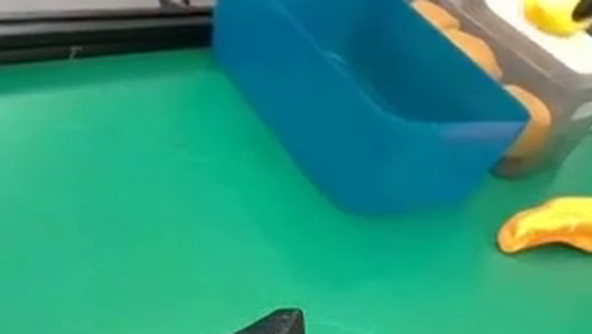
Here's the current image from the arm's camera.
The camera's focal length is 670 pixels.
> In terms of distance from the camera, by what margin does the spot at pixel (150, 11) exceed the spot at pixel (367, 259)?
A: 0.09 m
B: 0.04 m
A
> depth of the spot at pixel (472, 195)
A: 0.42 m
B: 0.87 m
A
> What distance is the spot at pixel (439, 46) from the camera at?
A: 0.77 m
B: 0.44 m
B
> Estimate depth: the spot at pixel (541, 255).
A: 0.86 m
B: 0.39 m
B
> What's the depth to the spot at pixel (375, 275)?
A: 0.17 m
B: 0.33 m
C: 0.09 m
B
